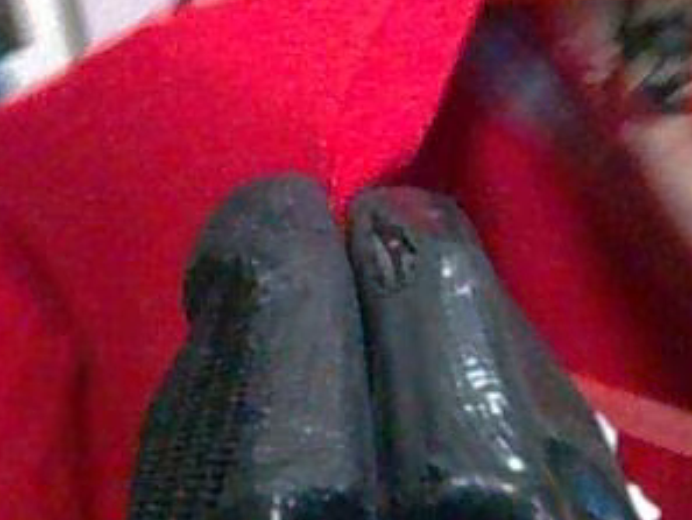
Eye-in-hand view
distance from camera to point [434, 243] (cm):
7.8
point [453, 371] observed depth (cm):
6.7
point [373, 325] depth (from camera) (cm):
7.4
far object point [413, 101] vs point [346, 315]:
point [413, 101]
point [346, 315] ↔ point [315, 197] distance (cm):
1.8
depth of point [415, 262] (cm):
7.6
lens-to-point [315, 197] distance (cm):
8.6
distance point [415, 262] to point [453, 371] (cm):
1.2
